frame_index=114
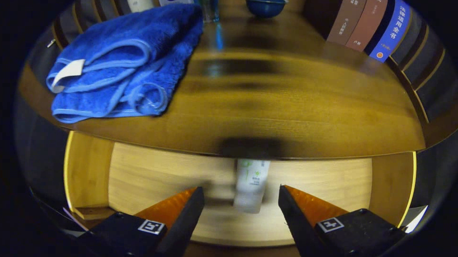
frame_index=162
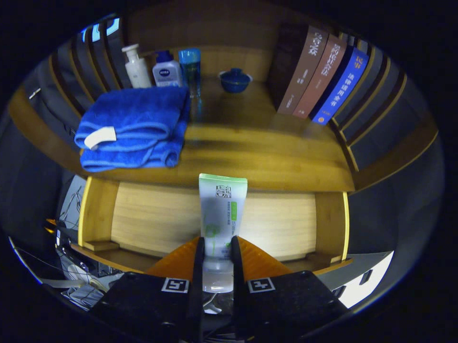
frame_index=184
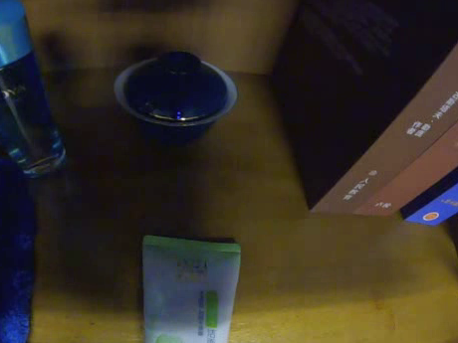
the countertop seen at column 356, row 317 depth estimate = 17.9 cm
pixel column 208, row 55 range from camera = 27.5 cm
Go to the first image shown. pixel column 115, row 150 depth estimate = 23.0 cm
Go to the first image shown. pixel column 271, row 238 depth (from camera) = 16.7 cm
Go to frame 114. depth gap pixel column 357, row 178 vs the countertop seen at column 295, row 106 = 6.2 cm
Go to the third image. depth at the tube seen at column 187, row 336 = 14.3 cm
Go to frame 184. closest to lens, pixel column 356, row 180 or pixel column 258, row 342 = pixel column 258, row 342
